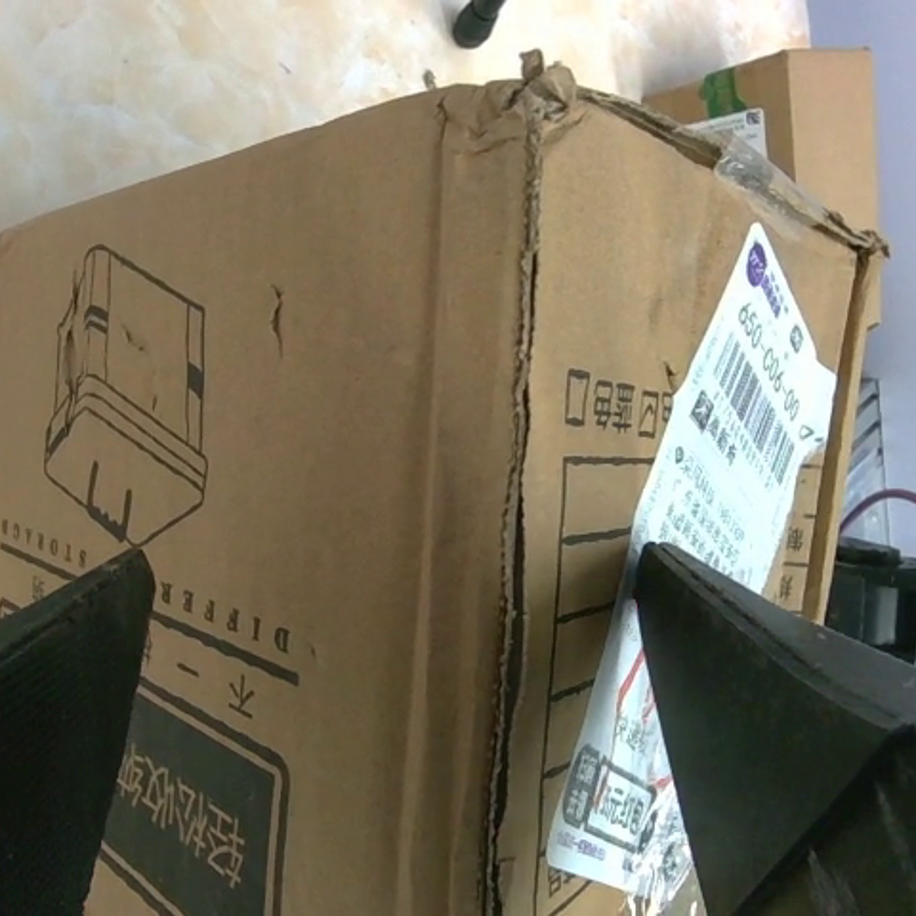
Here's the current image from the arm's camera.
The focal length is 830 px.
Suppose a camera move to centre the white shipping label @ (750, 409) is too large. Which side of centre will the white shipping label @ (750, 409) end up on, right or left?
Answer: left
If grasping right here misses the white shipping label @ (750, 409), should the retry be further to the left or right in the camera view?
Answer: right
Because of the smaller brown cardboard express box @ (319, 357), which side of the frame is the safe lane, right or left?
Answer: right
